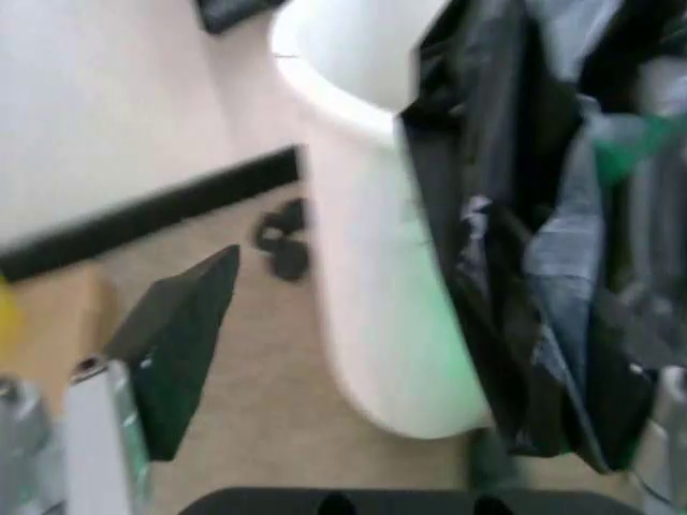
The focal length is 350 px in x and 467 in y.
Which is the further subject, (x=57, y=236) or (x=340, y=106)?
(x=57, y=236)

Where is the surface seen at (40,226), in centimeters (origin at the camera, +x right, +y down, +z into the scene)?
(-39.8, -3.2, 45.5)

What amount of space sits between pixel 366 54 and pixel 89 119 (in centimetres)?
35.1

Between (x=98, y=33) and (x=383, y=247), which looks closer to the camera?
(x=383, y=247)

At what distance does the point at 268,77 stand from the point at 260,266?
0.668ft

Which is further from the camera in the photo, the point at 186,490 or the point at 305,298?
the point at 305,298

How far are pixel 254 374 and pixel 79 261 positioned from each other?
313 mm

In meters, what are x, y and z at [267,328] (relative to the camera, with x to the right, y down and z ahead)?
(-0.090, 0.063, 0.423)

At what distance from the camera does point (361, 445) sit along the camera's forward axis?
0.34m

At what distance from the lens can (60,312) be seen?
36.2 cm

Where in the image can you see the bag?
(537, 279)

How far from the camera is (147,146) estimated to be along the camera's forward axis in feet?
1.54

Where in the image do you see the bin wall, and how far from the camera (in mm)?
(376, 299), 239 mm

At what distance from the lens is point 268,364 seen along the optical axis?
0.39m

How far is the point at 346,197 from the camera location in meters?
0.21

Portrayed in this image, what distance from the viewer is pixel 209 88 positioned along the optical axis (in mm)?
469

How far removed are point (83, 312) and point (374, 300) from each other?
0.32 metres

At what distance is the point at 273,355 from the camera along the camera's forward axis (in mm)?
400

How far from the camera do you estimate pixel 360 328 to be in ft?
0.86
